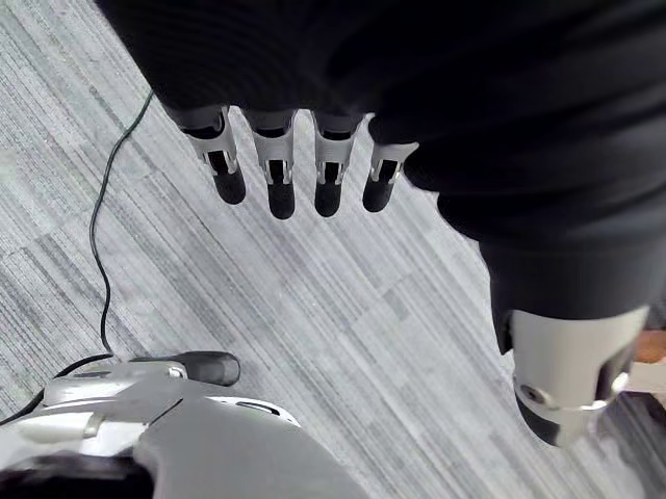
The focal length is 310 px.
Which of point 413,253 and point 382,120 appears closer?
point 382,120

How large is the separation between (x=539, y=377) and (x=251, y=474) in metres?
0.13

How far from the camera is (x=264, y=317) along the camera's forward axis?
1.976ft

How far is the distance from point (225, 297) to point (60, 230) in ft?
0.95

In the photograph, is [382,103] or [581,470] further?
[581,470]

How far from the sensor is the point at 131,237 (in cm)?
55.4

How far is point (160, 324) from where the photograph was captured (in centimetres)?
55.6

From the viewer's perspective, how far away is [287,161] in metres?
0.16

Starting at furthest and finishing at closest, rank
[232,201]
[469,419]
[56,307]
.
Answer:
[469,419], [56,307], [232,201]

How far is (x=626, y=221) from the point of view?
2.08 inches

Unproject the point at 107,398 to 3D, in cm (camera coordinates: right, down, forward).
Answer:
(-19.3, 11.6, 26.0)

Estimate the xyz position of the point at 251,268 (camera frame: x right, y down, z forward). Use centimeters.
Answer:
(-17.3, 2.0, 60.2)

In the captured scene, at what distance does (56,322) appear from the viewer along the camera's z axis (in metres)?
0.52

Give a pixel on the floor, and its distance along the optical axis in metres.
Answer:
(312, 313), 0.622 metres

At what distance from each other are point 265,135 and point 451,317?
651mm

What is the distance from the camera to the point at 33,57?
1.751 feet

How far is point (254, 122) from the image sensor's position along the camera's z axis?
0.12 meters

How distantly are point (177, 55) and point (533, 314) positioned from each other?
98 mm
